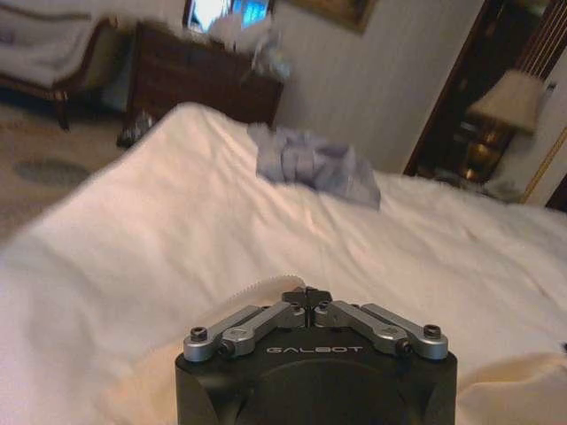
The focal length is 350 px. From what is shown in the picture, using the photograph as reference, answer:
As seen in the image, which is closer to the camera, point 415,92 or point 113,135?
point 113,135

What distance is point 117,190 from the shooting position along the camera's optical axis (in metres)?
0.608

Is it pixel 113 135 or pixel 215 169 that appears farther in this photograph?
pixel 113 135

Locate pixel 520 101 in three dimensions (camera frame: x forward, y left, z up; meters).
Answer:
(2.150, -1.462, 0.718)

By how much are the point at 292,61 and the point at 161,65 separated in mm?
1200

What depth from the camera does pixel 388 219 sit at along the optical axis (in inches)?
39.49

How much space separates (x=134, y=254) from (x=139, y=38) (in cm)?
267.0

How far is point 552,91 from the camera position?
2.262m

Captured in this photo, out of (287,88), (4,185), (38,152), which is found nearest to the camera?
(4,185)

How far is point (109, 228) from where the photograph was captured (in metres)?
0.502

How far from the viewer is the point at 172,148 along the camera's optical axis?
931mm

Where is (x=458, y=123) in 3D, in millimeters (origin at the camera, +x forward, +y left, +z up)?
(3365, -1681, 906)

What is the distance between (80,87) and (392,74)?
8.909ft

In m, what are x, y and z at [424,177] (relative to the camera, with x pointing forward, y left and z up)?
(2.394, -0.960, 0.270)

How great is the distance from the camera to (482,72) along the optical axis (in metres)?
3.199

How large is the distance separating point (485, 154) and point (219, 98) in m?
2.022

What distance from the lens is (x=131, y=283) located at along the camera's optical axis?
41.7cm

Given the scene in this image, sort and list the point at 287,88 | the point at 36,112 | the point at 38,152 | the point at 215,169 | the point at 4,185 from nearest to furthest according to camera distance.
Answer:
the point at 215,169, the point at 4,185, the point at 38,152, the point at 36,112, the point at 287,88

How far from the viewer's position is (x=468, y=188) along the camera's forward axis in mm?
2194

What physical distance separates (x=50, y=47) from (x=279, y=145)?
2375 mm

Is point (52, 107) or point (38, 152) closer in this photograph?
point (38, 152)

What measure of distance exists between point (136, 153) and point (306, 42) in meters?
2.836

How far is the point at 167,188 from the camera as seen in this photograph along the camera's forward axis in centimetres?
67.4
